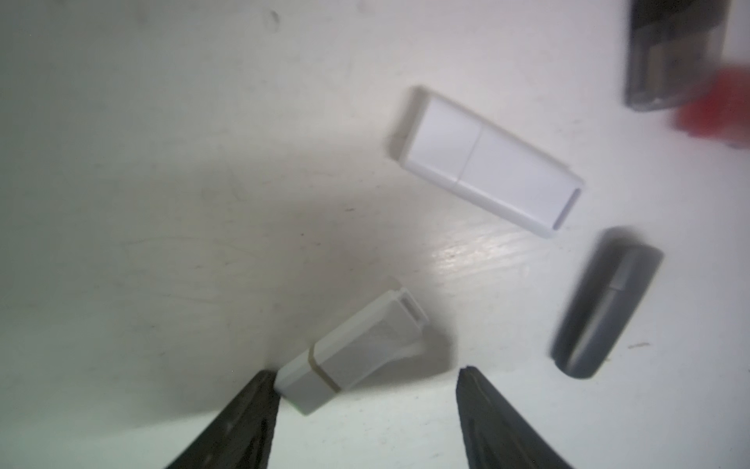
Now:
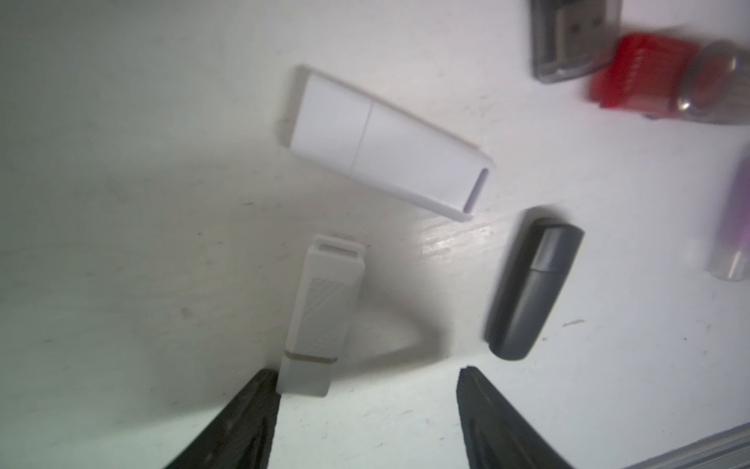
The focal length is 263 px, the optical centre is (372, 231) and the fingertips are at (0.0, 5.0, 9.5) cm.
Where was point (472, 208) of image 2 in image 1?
[561, 226]
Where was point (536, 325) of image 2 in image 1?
[607, 344]
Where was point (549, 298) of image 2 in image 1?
[622, 317]
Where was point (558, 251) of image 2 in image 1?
[636, 271]
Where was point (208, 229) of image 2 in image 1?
[310, 231]
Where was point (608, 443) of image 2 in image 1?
out of view
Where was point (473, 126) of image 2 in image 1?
[564, 147]
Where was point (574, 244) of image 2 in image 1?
[654, 266]
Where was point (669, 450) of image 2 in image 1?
out of view
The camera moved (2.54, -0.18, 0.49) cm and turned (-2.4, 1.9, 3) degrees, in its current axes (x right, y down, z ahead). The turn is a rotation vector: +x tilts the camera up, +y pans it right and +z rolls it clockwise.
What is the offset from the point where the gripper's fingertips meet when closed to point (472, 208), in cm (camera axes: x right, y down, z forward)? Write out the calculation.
Same point in image 1: (561, 226)
Lens distortion: small
Without the rotation = (561, 226) rotated by (2.4, -1.9, -3) degrees = (548, 206)
Shift in x = 548 - 472 = 76 px
Pixels from centre = 548 - 372 = 176 px
Depth = (focal length * move right - pixels from centre * move ahead) / shift = (263 * 2.54 - 176 * 0.49) / 76 = (668.02 - 86.24) / 76 = 581.78 / 76 = 7.7 cm
Right of the camera = (x - centre x) * depth / focal length = (472 - 372) * 7.7 / 263 = 2.9 cm
Down from the camera = (y - centre y) * depth / focal length = (208 - 231) * 7.7 / 263 = -0.7 cm
From the fingertips = (right, down, depth) - fingertips = (2.9, -0.7, 7.7) - (0.0, 5.0, 9.5) = (2.9, -5.7, -1.8) cm
Between the fingers? no
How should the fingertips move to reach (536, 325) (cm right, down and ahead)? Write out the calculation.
Same point in image 1: (607, 344)
Lens distortion: small
Without the rotation = (607, 344) rotated by (2.4, -1.9, -3) degrees = (593, 317)
Shift in x = 593 - 536 = 57 px
Pixels from centre = 593 - 372 = 221 px
Depth = (focal length * move right - pixels from centre * move ahead) / shift = (263 * 2.54 - 221 * 0.49) / 57 = (668.02 - 108.29) / 57 = 559.73 / 57 = 9.8 cm
Right of the camera ~ 6.2 cm
Down from the camera ~ 3.3 cm
From the fingertips = (right, down, depth) - fingertips = (6.2, 3.3, 9.8) - (0.0, 5.0, 9.5) = (6.2, -1.7, 0.3) cm
Between the fingers? no
